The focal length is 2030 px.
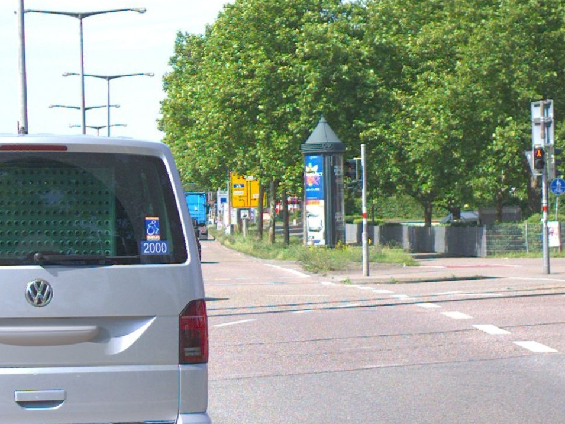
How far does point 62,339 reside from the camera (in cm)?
957

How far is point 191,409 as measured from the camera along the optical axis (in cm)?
971

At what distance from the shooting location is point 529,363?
20702mm

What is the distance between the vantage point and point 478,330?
25.3m

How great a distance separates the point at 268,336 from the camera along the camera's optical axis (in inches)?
982

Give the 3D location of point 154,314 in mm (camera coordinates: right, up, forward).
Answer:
(-614, -487, 9655)

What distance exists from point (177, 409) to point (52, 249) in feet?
3.21

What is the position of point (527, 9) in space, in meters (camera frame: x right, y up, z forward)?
(9.49, 7.81, 79.53)

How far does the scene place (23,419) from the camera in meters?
9.46

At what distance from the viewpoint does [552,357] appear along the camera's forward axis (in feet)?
70.0

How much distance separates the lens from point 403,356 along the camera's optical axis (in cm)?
2171

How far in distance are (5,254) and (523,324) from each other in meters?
17.1

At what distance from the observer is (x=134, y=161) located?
9748 mm

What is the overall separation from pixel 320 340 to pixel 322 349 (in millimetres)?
1311

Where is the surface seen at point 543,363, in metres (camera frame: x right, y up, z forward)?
(2.64, -1.53, 20.69)
